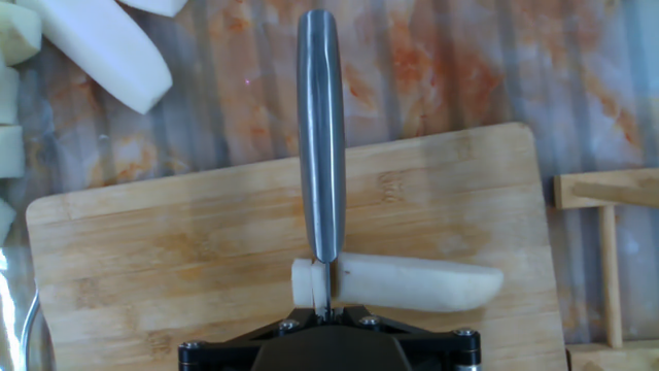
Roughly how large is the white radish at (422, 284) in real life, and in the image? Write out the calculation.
Real size ~ 9.7 cm
Edges: (338, 276), (497, 292)
Apparent size = sqrt((497 - 338)**2 + (292 - 276)**2) = 160 px
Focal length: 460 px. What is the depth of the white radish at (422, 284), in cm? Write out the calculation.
Depth = focal length * real size / apparent size = 460 * 9.7 / 160 = 27.9 cm
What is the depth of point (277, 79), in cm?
31.8
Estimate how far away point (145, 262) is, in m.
0.310
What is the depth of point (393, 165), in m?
0.299
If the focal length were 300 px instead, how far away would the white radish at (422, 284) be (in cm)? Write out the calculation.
Depth = focal length * real size / apparent size = 300 * 9.7 / 160 = 18.2 cm
